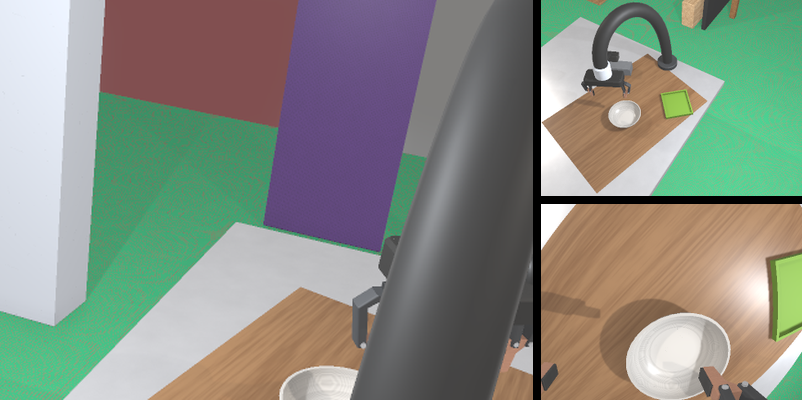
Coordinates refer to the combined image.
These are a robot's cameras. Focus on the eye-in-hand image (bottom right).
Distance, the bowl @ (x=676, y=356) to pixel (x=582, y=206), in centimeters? 21.8
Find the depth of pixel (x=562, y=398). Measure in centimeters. 22.9
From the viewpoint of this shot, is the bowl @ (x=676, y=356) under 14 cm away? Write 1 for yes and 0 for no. 0
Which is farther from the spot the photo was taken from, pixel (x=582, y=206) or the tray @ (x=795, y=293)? tray @ (x=795, y=293)
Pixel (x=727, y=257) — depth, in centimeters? 20.7
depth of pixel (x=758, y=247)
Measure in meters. 0.211
